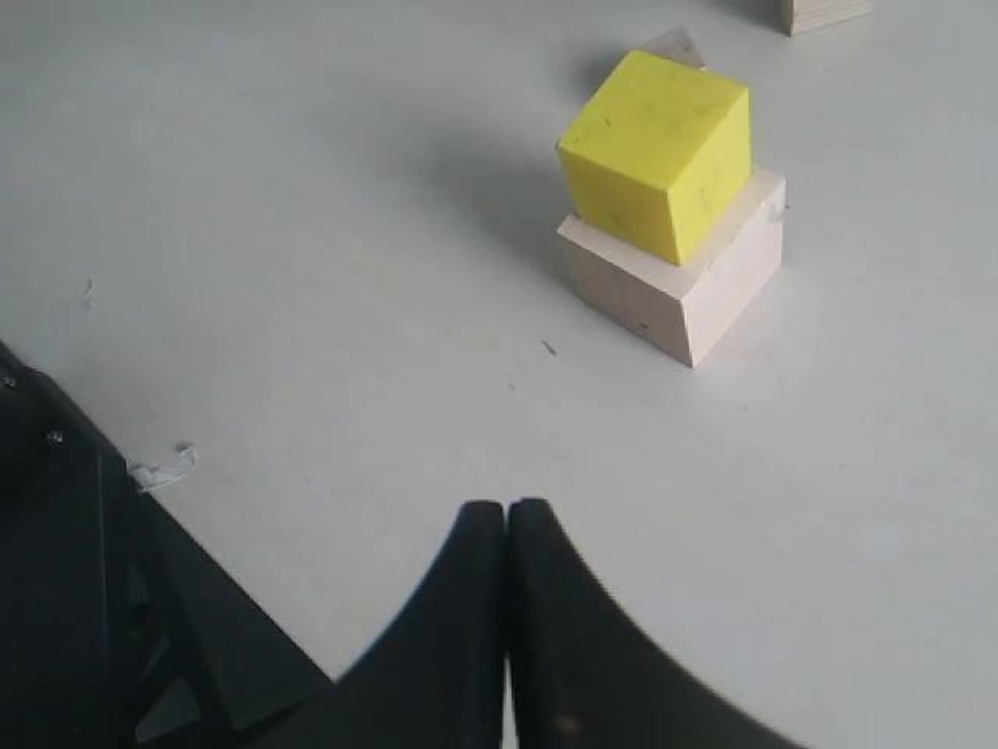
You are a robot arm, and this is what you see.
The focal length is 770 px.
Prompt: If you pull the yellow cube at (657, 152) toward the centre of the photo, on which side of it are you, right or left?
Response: Left

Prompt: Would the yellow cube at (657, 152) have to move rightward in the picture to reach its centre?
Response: No

